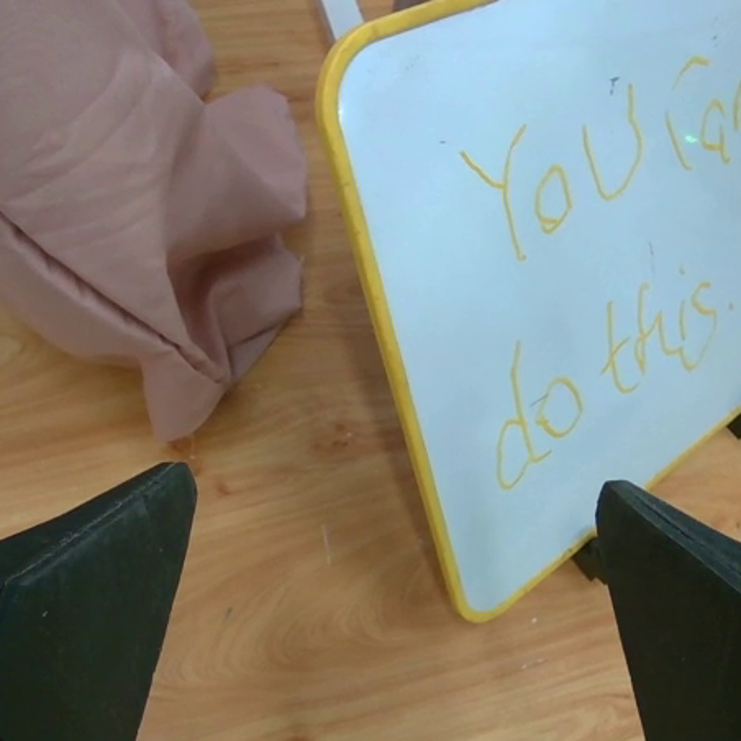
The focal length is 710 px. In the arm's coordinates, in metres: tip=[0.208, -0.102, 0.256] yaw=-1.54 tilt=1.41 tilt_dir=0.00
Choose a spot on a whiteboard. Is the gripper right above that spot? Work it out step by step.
Whiteboard: pixel (589, 148)
Where the gripper would land: (324, 679)
Offset right in the picture ≈ 0.087 m
Offset up in the picture ≈ 0.181 m
Picture right, in the arm's axes = (cos(yaw), sin(yaw)) = (cos(-1.54), sin(-1.54)) = (0.031, -1.000)
Picture up, in the arm's axes = (-sin(yaw), cos(yaw)) = (1.000, 0.031)
Move = offset right × picture right + offset up × picture up = 0.087 × (0.031, -1.000) + 0.181 × (1.000, 0.031) = (0.184, -0.081) m
Target = tip + move = (0.208, -0.102) + (0.184, -0.081) = (0.392, -0.183) m
Length of the move = √(0.184² + (-0.081)²) = 0.201 m
Lined up (within 0.02 m)? 0.201 ≥ 0.02, so no
